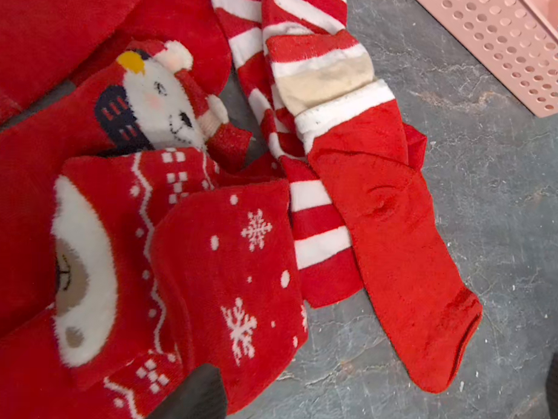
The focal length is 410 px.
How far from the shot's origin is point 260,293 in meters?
0.195

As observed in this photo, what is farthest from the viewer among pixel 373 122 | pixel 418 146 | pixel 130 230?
pixel 418 146

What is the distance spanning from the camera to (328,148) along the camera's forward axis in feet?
0.795

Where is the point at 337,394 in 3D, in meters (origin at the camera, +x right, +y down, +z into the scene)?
(0.037, 0.102, 0.253)

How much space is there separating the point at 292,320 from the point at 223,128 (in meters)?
0.100

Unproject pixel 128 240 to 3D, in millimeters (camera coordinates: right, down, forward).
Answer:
(-56, 10, 181)

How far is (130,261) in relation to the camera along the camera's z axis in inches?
7.23

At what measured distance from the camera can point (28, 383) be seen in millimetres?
187

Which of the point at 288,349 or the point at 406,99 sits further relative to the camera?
the point at 406,99

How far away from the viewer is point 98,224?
176 millimetres

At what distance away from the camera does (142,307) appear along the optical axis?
0.191 meters

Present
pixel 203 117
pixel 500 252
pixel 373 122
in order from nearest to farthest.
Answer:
pixel 203 117, pixel 373 122, pixel 500 252

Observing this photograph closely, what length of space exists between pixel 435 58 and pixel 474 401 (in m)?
0.267

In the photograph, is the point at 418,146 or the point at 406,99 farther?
the point at 406,99

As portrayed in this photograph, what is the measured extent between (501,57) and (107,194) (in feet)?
1.136

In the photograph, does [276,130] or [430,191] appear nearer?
[276,130]

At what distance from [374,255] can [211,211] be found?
0.412ft

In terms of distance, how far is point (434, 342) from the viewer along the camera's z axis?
28.1cm

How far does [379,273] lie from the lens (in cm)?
26.6

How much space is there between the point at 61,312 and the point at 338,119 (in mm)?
153

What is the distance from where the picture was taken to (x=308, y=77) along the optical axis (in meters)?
0.238

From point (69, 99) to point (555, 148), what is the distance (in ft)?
1.487

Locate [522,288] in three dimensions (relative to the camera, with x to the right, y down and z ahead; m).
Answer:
(0.222, 0.070, 0.341)
